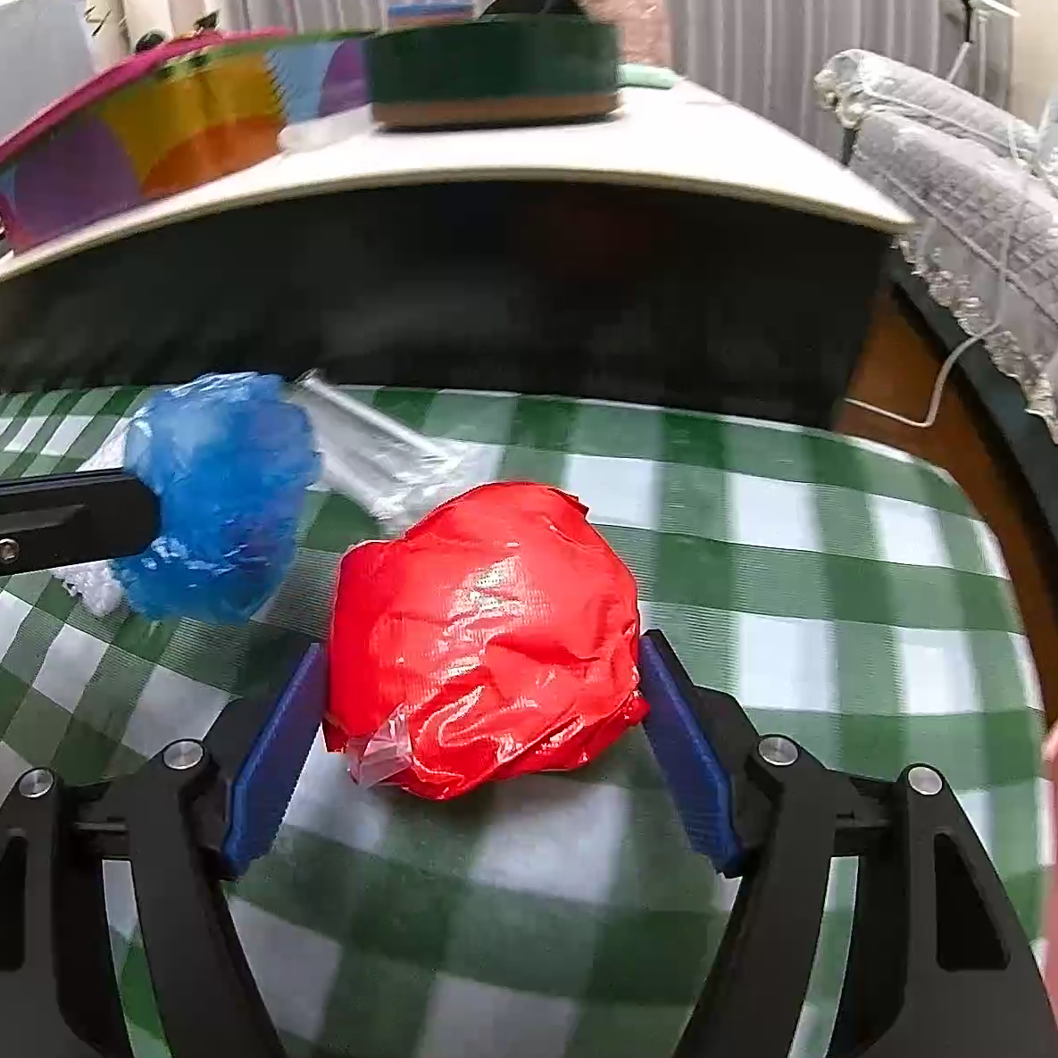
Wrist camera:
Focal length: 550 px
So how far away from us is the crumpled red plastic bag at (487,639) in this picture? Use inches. about 4.1 inches
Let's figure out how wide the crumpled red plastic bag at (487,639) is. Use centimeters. about 6.8 centimeters
